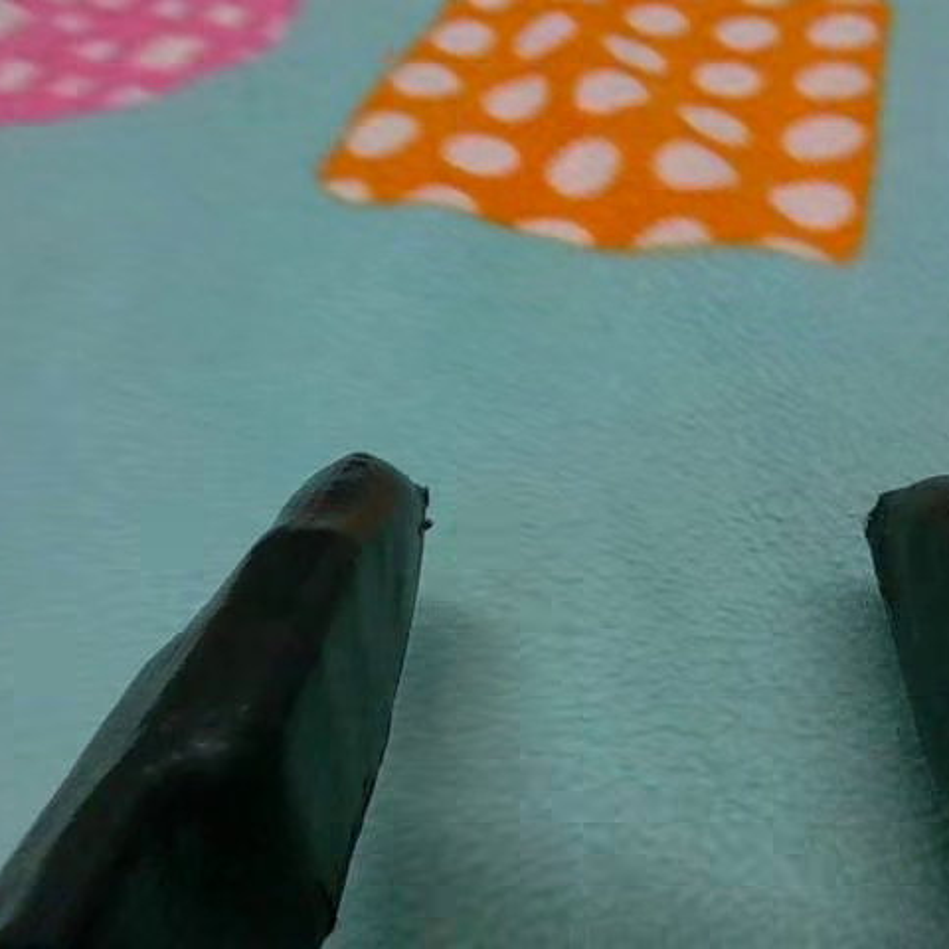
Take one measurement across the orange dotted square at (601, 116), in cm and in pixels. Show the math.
Actual span ≈ 13.6 cm
Edge pixels: (362, 103), (877, 132)
Span in pixels = √((877 − 362)² + (132 − 103)²) = 516 px
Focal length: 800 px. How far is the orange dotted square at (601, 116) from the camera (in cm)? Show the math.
Distance = focal length × actual span ÷ span in pixels = 800 × 13.6 ÷ 516 = 21.1 cm
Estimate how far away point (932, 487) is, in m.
0.10
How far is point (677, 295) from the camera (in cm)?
16.4
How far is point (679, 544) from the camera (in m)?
0.13
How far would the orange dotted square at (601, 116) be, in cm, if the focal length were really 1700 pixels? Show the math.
Distance = focal length × actual span ÷ span in pixels = 1700 × 13.6 ÷ 516 = 44.8 cm
